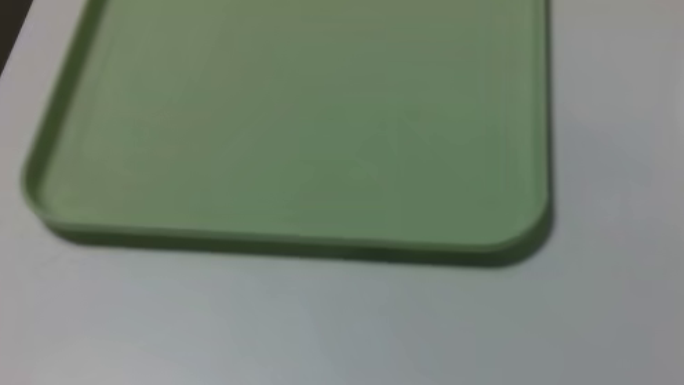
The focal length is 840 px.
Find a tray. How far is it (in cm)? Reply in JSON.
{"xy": [298, 93], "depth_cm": 46.0}
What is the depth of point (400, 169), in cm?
43.1
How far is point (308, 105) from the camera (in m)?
0.455
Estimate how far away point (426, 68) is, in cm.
46.8
